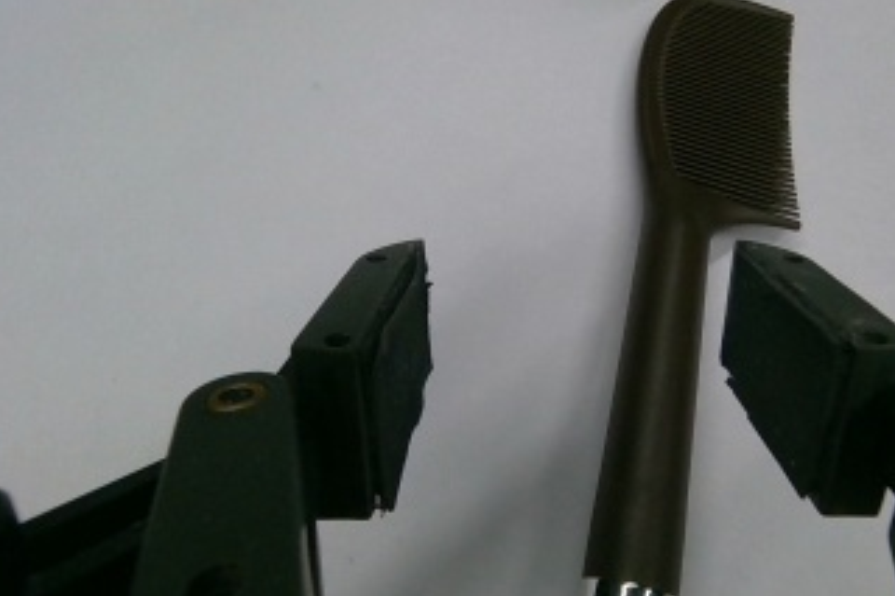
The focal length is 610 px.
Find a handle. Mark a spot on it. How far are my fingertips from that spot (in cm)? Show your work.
Where the fingertips would meet: at (594, 299), depth ≈ 11.2 cm
Handle: at (641, 505), depth ≈ 12.1 cm
Forward = object depth − fingertip depth = 12.1 − 11.2 = 0.9 cm
Right of the fingertips ≈ 1.0 cm
Down from the fingertips ≈ 4.1 cm
Total distance = √(forward² + right² + down²) = √(0.9² + 1.0² + 4.1²) = 4.3 cm
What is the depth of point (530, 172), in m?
0.184
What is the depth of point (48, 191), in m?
0.167
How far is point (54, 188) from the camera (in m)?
0.167
